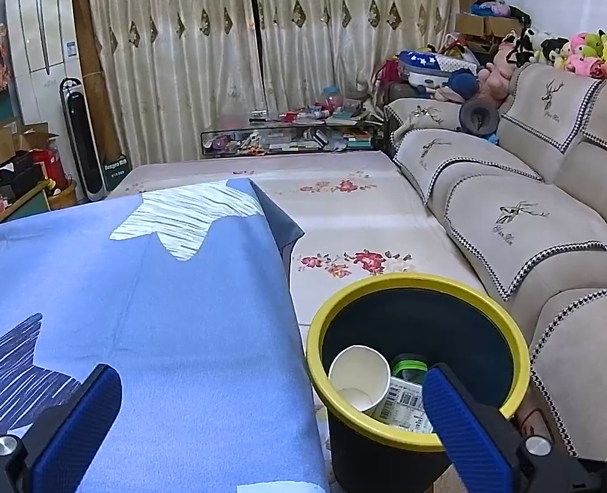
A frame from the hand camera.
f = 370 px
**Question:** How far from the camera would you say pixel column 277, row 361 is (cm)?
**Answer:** 27.8 centimetres

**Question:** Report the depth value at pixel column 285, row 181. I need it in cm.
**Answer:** 202.5 centimetres

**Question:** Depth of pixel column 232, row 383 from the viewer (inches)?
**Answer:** 10.1 inches

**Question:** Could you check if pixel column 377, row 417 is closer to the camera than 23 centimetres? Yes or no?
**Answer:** no

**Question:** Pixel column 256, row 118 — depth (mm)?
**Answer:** 2663 millimetres

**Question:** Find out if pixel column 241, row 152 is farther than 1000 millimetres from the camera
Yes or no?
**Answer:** yes

